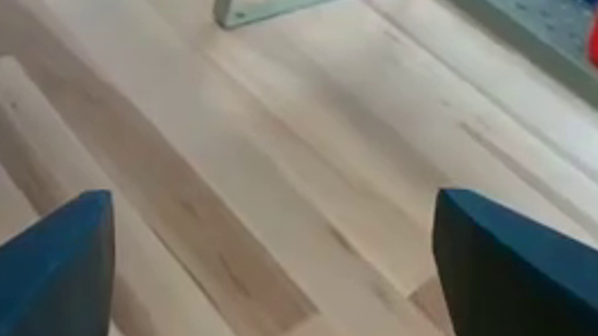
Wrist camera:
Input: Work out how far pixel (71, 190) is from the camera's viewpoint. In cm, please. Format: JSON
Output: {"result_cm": 37.0}
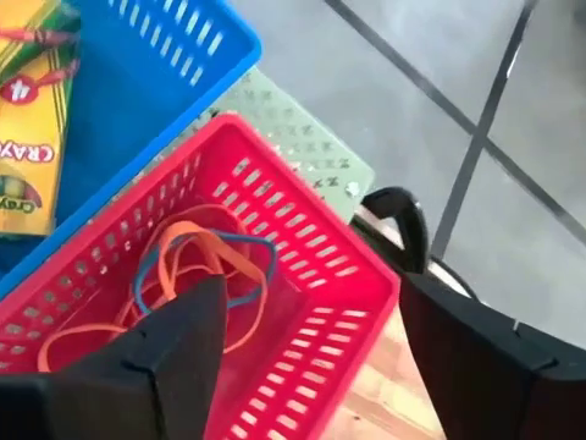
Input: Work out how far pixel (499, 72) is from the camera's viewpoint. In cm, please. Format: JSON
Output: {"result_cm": 220.6}
